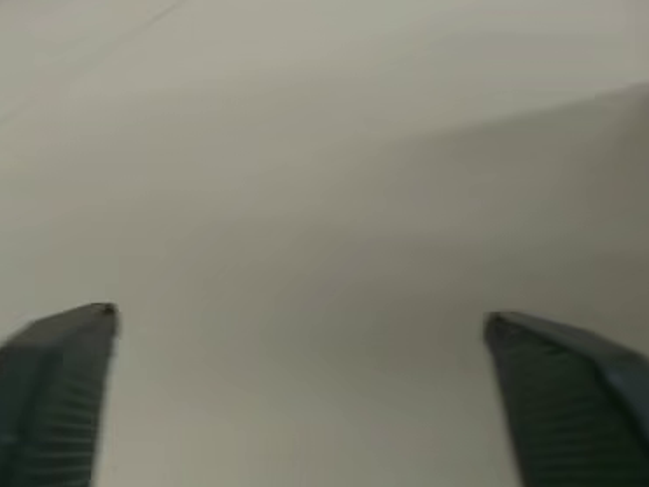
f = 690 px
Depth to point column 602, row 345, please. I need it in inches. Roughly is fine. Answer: 3 inches
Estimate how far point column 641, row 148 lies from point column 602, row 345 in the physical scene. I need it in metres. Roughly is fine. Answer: 0.10 metres
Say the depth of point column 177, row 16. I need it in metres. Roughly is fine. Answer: 0.26 metres
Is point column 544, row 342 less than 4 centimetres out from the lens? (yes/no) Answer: no
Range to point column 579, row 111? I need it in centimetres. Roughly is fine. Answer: 18 centimetres
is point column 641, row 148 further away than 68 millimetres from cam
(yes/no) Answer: yes
